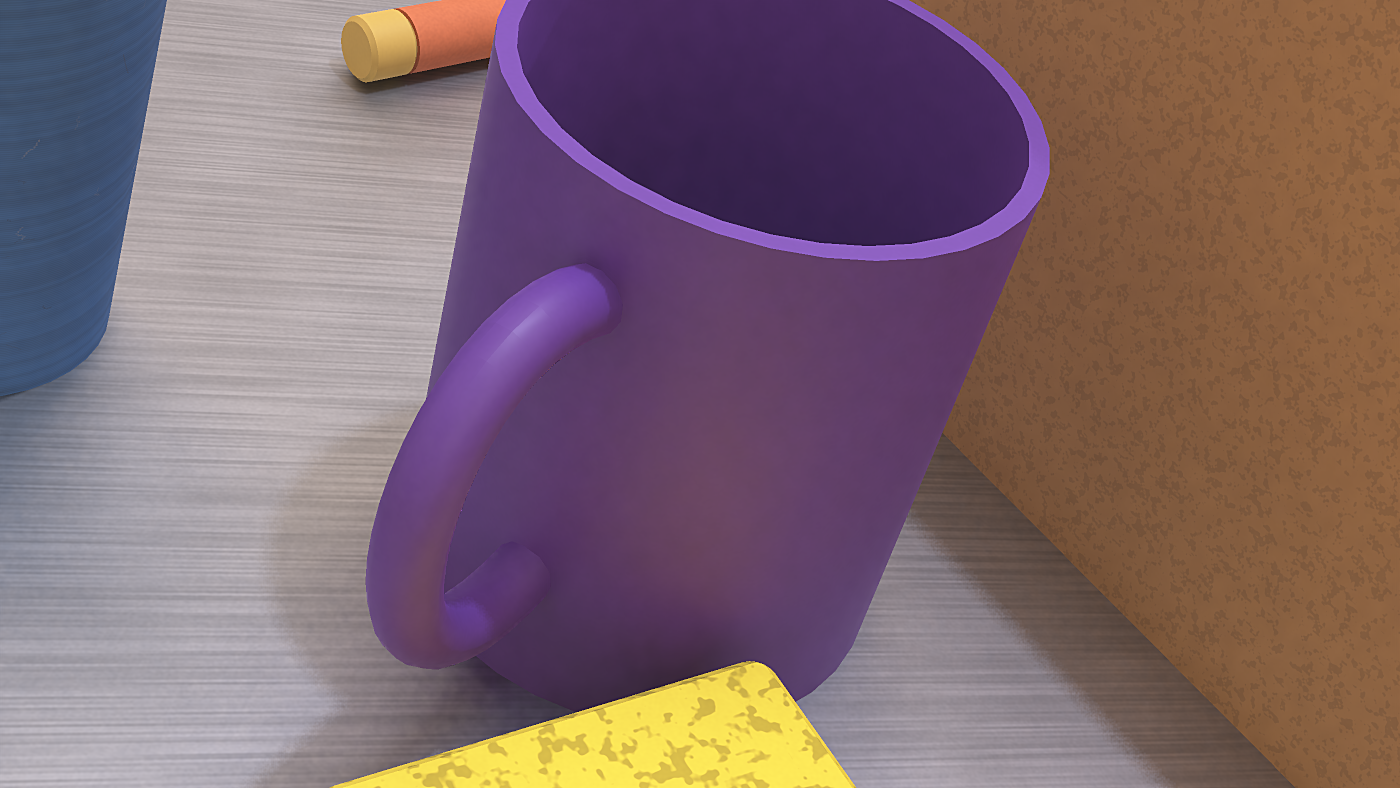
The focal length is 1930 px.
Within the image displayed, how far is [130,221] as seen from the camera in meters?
0.359

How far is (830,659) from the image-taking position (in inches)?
12.09

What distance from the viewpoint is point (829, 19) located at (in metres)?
0.301

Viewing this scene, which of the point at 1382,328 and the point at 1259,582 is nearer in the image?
the point at 1382,328

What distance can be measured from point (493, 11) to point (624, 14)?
133 millimetres

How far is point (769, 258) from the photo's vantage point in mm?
238

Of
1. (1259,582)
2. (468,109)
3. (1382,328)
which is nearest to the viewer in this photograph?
(1382,328)

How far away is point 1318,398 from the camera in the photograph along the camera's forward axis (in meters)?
0.296

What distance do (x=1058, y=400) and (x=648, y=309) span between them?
0.118 meters

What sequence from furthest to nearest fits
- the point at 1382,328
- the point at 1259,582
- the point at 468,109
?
the point at 468,109
the point at 1259,582
the point at 1382,328

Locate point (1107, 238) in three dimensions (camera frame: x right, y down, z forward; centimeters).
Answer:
(6.8, -2.6, 32.3)

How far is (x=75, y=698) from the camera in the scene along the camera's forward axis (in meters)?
0.276

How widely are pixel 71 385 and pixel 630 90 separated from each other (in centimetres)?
10.7

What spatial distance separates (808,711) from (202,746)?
9.4 centimetres

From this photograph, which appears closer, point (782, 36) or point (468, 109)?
point (782, 36)

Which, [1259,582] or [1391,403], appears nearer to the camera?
[1391,403]

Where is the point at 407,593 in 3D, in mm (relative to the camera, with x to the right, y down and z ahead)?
(-37, 25, 241)

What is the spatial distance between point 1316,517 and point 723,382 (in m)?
0.108

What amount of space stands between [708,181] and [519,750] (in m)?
0.109

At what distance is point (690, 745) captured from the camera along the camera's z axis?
0.263m

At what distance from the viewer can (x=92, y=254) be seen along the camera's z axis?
12.20 inches

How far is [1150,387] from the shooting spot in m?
0.323

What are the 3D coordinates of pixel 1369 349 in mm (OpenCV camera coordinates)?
(100, -7, 287)
